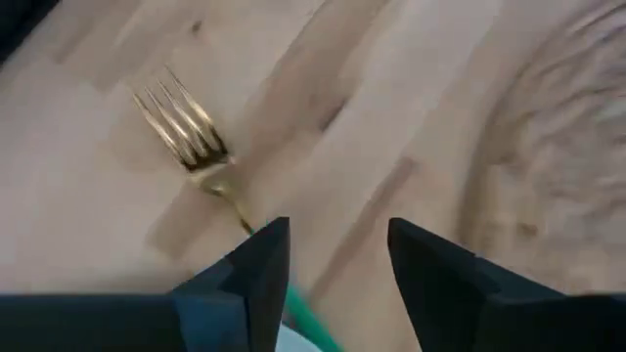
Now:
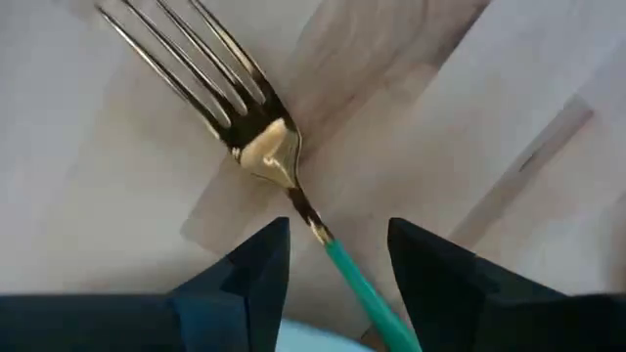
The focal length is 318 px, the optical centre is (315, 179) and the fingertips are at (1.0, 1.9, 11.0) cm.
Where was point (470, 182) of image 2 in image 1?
[348, 206]
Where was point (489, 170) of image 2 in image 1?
[357, 198]
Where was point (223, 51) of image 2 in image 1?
[193, 115]
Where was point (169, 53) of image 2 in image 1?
[160, 113]
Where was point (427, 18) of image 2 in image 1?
[315, 102]
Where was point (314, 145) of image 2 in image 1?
[249, 177]
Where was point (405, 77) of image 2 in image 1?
[303, 137]
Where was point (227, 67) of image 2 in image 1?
[194, 125]
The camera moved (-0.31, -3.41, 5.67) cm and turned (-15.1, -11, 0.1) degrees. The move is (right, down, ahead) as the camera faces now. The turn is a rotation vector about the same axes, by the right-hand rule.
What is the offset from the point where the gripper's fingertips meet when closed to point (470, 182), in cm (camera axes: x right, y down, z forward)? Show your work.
Match in image 1: (348, 206)
Lens distortion: small
Corrected for the turn = (348, 206) rotated by (15.1, 11, -0.1) degrees = (413, 121)
Parallax in y = 121 - 182 = -61 px
Pixels from centre = 121 - 179 = -58 px
Depth = (focal length * move down - pixels from centre * move ahead) / parallax = (318 * (-3.41) - (-58) * 5.67) / (-61) = (-1084.38 - (-328.86)) / (-61) = -755.52 / (-61) = 12.4 cm
Right of the camera = (x - centre x) * depth / focal length = (470 - 315) * 12.4 / 318 = 6.0 cm
Down from the camera = (y - centre y) * depth / focal length = (182 - 179) * 12.4 / 318 = 0.1 cm
Offset = (right, down, depth) - fingertips = (6.0, 0.1, 12.4) - (1.0, 1.9, 11.0) = (5.0, -1.8, 1.4) cm
Between the fingers? no
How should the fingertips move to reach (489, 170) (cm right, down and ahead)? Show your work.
Match in image 1: (357, 198)
Lens distortion: small
Corrected for the turn = (357, 198) rotated by (15.1, 11, -0.1) degrees = (423, 112)
Parallax in x = 423 - 489 = -66 px
Pixels from centre = 423 - 315 = 108 px
Depth = (focal length * move right - pixels from centre * move ahead) / parallax = (318 * (-0.31) - 108 * 5.67) / (-66) = (-98.58 - 612.36) / (-66) = -710.94 / (-66) = 10.8 cm
Right of the camera = (x - centre x) * depth / focal length = (489 - 315) * 10.8 / 318 = 5.9 cm
Down from the camera = (y - centre y) * depth / focal length = (170 - 179) * 10.8 / 318 = -0.3 cm
Offset = (right, down, depth) - fingertips = (5.9, -0.3, 10.8) - (1.0, 1.9, 11.0) = (4.9, -2.2, -0.2) cm
Between the fingers? no
